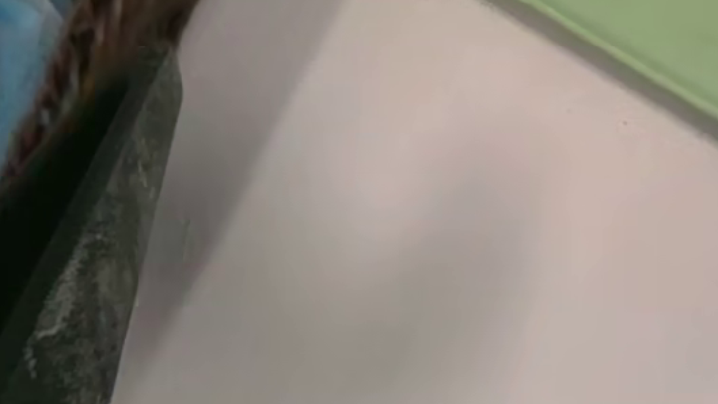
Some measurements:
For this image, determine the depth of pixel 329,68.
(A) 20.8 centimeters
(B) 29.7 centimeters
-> (B)
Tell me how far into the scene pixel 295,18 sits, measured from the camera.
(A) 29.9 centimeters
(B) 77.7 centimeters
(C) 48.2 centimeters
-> (A)
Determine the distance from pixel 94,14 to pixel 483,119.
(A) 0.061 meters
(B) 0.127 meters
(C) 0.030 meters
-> (B)
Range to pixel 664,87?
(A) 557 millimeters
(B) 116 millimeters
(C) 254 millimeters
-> (C)
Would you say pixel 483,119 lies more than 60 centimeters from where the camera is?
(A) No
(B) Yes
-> (A)
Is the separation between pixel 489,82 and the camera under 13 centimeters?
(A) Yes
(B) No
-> (B)
